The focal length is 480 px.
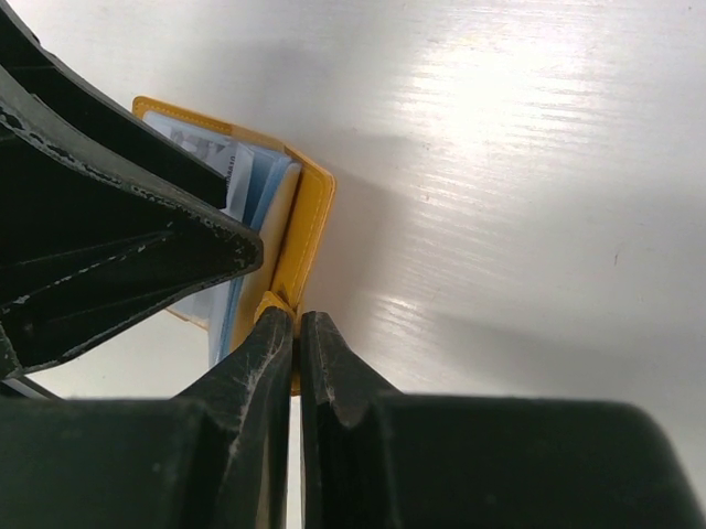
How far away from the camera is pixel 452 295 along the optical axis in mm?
193

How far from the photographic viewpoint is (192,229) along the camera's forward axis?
13.9 centimetres

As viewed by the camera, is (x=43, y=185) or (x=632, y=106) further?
(x=632, y=106)

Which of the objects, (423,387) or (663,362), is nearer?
(663,362)

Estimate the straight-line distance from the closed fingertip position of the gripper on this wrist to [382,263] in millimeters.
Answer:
64

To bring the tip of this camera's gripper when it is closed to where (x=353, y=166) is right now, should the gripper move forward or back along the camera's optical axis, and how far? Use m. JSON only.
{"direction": "forward", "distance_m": 0.051}

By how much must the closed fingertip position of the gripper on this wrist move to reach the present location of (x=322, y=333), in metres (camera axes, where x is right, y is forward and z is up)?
(0.010, -0.030, 0.001)

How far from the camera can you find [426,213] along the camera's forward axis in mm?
192

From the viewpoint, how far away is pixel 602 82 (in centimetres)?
16.3

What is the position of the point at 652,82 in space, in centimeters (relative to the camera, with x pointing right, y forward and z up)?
(9.4, 15.8, 5.8)

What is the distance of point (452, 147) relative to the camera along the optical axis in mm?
184

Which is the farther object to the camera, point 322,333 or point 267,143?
point 267,143

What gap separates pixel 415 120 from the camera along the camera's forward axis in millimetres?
187

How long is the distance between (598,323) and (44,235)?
7.00 inches

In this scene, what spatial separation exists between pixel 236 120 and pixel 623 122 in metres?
0.153

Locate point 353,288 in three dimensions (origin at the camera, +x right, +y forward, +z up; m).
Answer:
(0.000, 0.209, -0.010)

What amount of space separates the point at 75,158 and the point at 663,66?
0.567ft

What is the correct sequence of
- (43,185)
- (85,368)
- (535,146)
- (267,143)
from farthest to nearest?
1. (85,368)
2. (267,143)
3. (535,146)
4. (43,185)

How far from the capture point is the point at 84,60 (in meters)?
0.247

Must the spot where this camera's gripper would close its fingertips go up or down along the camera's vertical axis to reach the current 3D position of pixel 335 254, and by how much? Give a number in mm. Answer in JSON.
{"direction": "up", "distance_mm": 22}

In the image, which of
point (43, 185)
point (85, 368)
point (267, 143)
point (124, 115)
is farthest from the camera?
point (85, 368)

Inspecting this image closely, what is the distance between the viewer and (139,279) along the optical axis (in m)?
0.138

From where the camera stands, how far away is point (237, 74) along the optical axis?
21.3 centimetres

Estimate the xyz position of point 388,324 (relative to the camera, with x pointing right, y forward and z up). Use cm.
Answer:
(1.5, 20.5, -2.5)

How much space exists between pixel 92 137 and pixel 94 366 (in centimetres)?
18.9

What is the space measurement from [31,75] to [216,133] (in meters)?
0.086

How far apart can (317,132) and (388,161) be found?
34 mm
